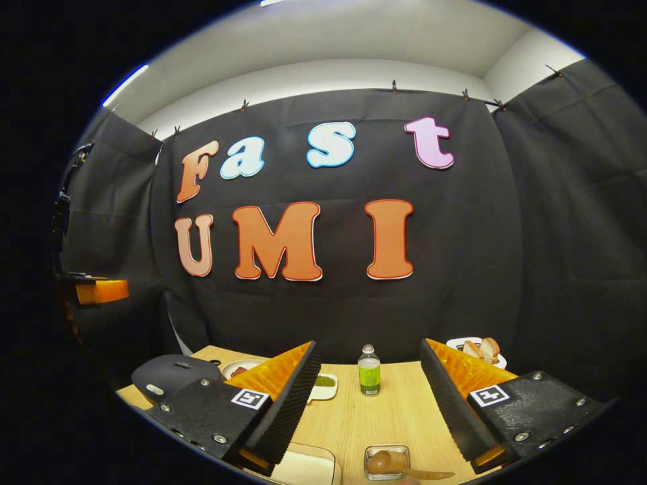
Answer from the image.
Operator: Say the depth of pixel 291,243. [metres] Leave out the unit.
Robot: 0.759
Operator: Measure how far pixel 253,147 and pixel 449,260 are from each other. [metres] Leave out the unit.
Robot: 0.921
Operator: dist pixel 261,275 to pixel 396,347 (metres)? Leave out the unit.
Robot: 0.590
